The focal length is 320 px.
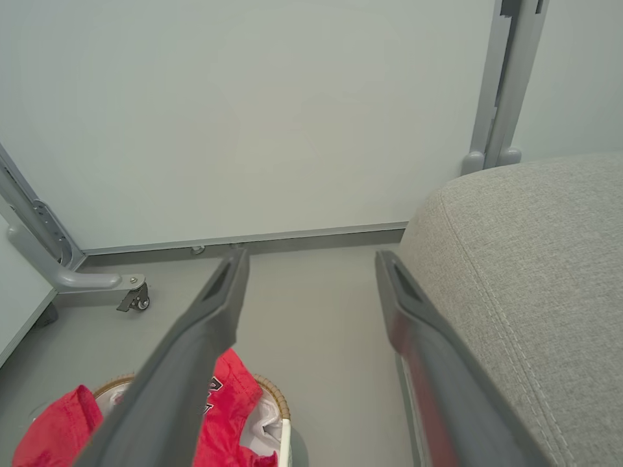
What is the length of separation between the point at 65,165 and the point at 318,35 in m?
0.581

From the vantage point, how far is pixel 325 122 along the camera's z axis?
0.598 meters

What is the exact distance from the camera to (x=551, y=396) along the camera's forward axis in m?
0.192

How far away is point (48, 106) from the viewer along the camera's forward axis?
0.573m

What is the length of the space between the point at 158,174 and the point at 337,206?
15.39 inches

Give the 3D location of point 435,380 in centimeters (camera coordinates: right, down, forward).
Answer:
(2.6, 3.1, 6.7)

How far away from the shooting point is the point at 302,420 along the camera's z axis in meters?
0.504

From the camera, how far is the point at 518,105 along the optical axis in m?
0.576

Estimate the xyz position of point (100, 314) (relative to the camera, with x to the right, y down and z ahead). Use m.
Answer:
(-0.500, 0.193, 0.729)

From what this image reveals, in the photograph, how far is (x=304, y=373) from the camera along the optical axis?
1.845ft

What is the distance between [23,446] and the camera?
13.33 inches

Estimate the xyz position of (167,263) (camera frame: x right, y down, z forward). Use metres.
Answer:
(-0.387, 0.080, 0.845)

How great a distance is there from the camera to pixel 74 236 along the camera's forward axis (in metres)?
0.771

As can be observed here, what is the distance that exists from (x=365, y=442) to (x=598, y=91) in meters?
0.707

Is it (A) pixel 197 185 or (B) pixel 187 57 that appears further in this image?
(A) pixel 197 185

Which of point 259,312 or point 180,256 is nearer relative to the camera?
point 259,312

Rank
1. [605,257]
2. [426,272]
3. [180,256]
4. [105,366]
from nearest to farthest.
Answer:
[605,257] < [426,272] < [105,366] < [180,256]

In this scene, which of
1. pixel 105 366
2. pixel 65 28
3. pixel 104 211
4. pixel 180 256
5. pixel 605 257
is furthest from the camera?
pixel 180 256

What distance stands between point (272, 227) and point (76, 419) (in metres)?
0.491

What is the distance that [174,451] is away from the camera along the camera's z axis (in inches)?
2.34

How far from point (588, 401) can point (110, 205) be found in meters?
0.835

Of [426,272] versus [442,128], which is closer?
[426,272]

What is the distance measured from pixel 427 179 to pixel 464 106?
0.153 meters
